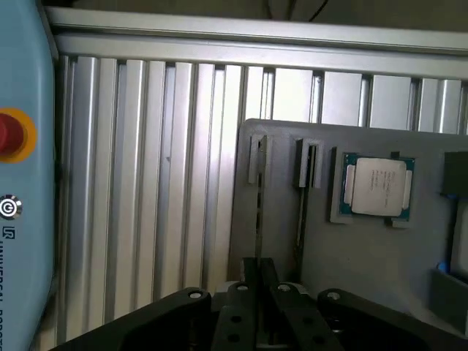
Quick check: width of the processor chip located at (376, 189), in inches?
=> 2.0 inches
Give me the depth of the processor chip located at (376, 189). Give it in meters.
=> 0.210 meters
